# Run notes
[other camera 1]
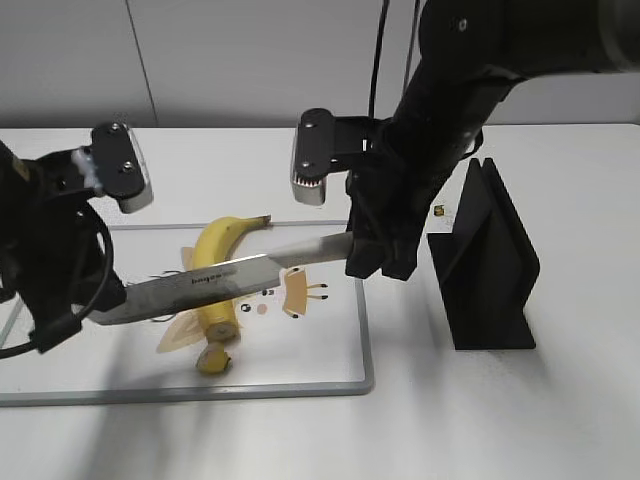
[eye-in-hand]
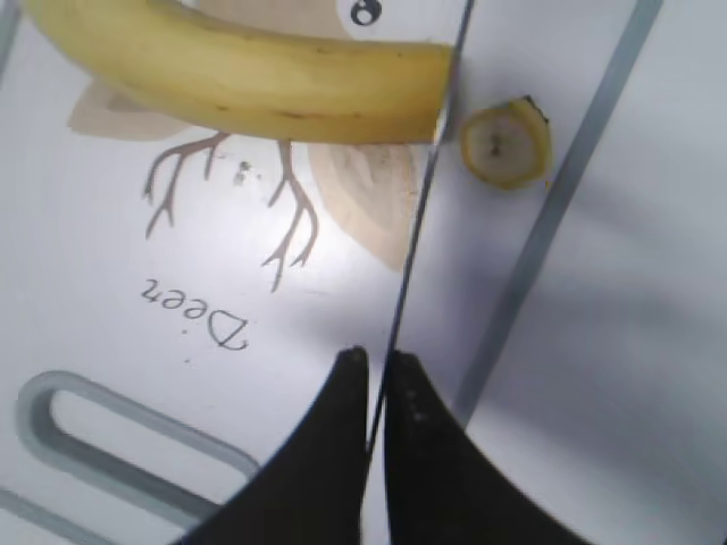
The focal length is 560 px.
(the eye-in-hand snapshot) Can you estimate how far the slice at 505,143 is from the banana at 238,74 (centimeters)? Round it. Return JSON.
{"result_cm": 10}

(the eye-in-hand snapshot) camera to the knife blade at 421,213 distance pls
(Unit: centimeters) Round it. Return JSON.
{"result_cm": 22}

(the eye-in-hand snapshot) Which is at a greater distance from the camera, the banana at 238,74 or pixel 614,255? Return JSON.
{"result": "pixel 614,255"}

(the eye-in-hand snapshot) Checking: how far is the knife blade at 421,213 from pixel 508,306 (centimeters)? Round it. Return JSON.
{"result_cm": 5}

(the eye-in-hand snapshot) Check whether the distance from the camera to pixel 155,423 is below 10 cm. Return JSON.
{"result": false}

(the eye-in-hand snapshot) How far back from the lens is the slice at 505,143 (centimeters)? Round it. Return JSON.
{"result_cm": 21}

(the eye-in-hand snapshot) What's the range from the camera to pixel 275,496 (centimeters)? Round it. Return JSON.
{"result_cm": 7}

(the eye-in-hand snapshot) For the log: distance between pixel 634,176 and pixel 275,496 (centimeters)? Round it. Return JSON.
{"result_cm": 19}

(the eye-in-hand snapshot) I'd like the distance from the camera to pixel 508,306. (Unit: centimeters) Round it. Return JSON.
{"result_cm": 22}

